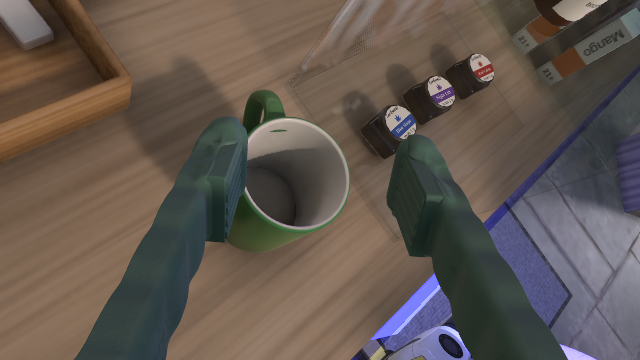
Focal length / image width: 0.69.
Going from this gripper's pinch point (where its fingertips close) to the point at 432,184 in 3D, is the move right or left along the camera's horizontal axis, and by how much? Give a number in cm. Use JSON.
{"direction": "right", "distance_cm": 3.7}

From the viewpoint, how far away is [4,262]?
0.955 feet

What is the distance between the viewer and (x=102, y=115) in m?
0.337

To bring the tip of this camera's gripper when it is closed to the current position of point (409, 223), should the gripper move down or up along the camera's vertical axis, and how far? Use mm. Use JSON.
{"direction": "down", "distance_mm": 20}

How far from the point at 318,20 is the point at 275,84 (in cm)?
9.8

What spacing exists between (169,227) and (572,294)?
2.282 meters

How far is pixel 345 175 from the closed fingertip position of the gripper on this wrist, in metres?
0.133

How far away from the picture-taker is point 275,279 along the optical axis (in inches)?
14.29

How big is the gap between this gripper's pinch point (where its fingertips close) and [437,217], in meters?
0.053

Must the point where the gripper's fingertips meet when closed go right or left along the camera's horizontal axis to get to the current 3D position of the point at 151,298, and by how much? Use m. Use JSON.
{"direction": "left", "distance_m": 0.035}

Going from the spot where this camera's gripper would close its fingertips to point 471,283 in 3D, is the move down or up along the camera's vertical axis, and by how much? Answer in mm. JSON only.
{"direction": "down", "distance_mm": 32}

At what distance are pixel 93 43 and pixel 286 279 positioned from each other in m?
0.228

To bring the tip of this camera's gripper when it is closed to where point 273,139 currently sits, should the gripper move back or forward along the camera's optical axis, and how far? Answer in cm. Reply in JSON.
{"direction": "forward", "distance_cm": 15.1}

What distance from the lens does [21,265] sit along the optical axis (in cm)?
29.4

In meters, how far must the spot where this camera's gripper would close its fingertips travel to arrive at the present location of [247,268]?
0.203

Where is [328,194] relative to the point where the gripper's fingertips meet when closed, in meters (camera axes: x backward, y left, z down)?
(-0.151, -0.006, 0.016)

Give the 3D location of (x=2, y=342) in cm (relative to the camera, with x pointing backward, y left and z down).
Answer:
(-27.8, 19.7, 10.1)

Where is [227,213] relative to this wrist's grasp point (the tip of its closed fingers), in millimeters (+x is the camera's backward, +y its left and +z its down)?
(34, 29, 16)

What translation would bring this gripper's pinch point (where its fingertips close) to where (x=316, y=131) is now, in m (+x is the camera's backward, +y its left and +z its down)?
(-0.134, 0.002, -0.028)

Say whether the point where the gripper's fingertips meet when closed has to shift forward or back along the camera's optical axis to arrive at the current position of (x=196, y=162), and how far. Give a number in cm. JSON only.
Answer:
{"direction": "back", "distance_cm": 3.1}
